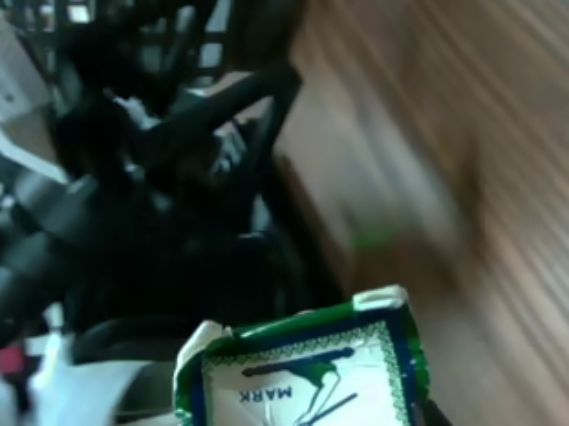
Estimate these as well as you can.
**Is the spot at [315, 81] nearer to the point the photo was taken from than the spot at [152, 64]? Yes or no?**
no

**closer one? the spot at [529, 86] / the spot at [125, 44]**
spot at [529, 86]

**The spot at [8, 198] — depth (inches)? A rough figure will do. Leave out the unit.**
12

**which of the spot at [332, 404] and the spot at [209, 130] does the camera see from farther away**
spot at [209, 130]

